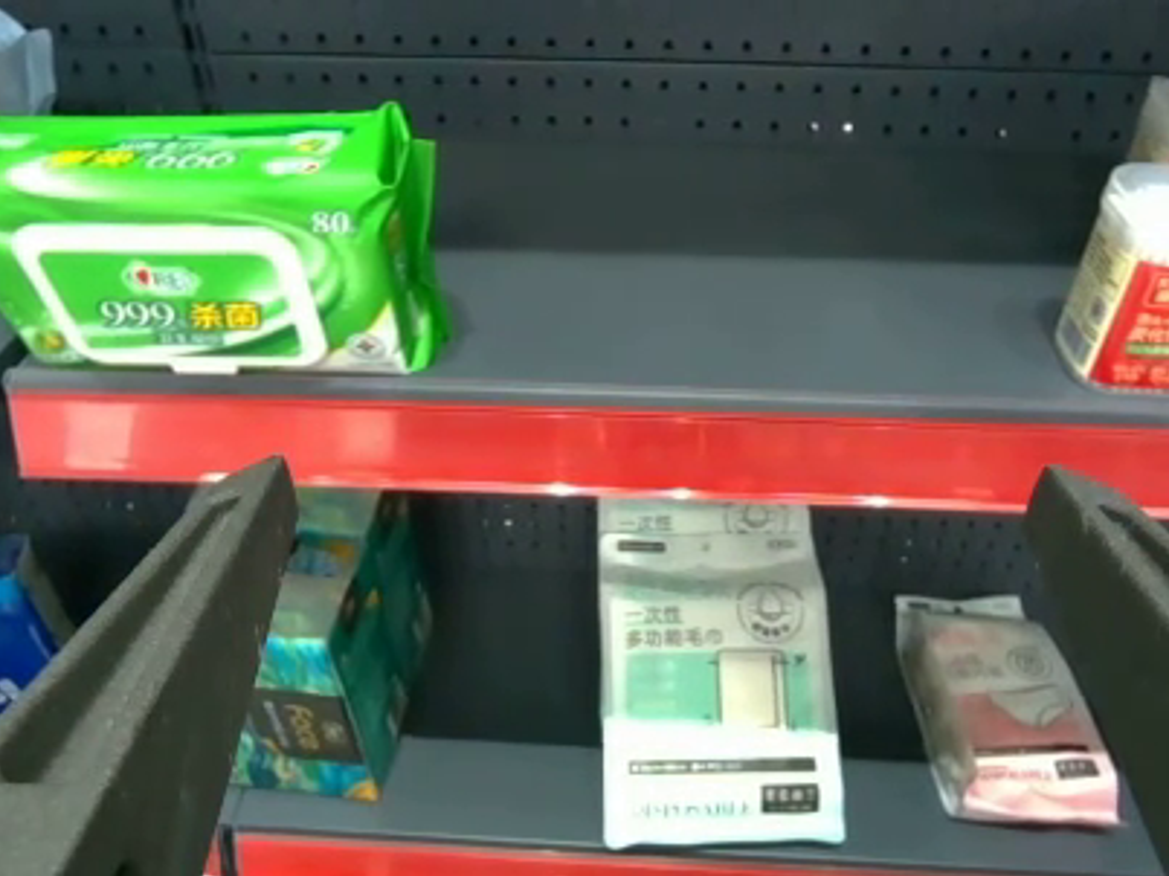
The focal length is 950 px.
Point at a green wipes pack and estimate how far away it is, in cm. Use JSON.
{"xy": [201, 245], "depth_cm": 36.9}
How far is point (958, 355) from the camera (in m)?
0.444
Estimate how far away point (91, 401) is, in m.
0.431
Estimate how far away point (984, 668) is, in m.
0.772
